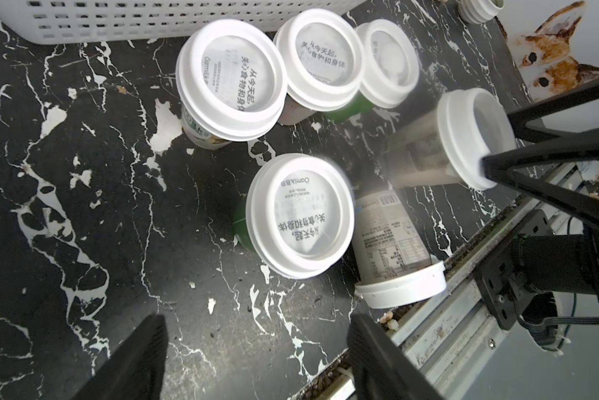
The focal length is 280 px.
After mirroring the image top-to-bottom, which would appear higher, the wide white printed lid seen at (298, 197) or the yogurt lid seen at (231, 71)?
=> the wide white printed lid
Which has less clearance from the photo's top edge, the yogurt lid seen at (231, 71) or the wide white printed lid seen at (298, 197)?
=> the yogurt lid
